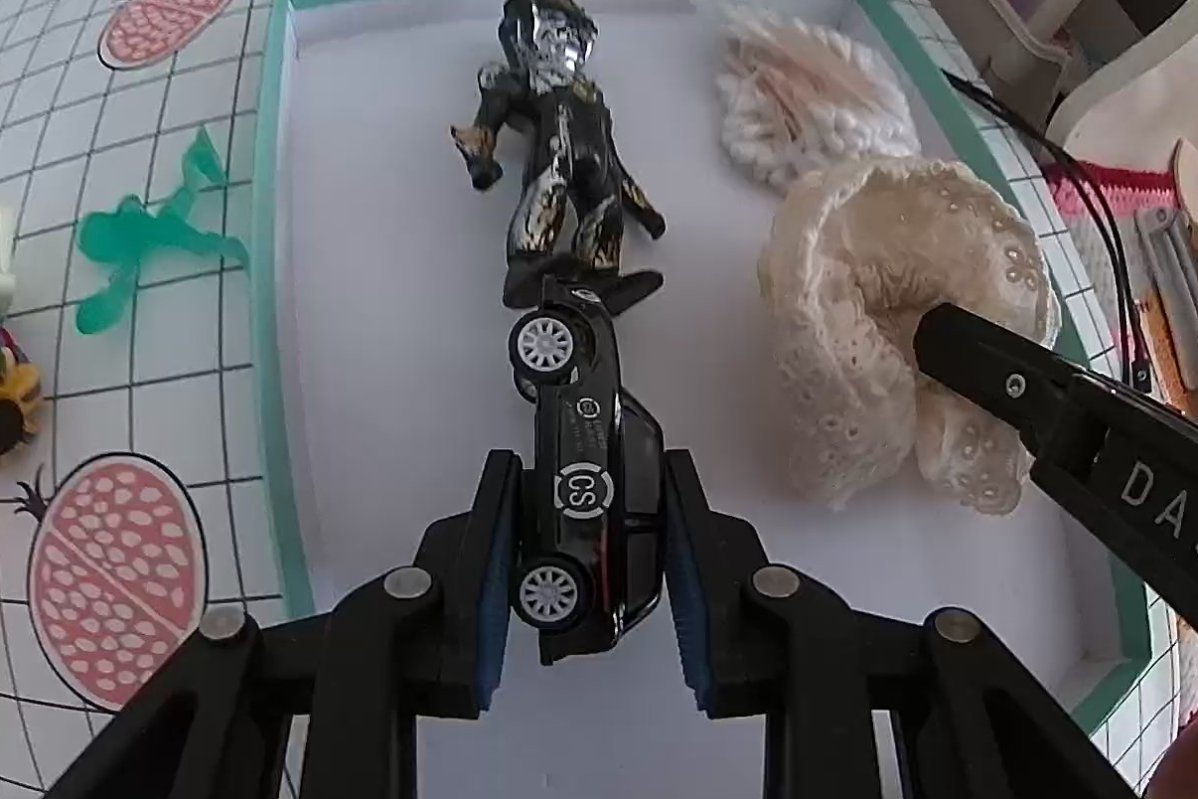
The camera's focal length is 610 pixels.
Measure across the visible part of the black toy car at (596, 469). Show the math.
Physical span ≈ 2.4 cm
Edges: (526, 470), (662, 469)
Span in pixels = √((662 - 526)² + (470 - 469)²) = 136 px
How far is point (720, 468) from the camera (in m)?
0.144
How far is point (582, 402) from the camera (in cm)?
10.4
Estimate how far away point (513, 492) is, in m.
0.104
